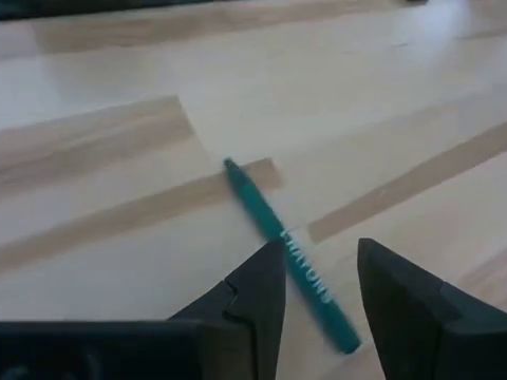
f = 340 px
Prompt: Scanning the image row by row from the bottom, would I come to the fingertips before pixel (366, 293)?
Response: no

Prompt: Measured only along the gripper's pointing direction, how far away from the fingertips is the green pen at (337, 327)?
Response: 0.8 centimeters

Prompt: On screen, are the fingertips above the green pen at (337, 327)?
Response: yes

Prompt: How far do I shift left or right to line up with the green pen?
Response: 0.8 centimeters right

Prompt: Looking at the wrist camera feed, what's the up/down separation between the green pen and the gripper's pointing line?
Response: 3.8 centimeters down

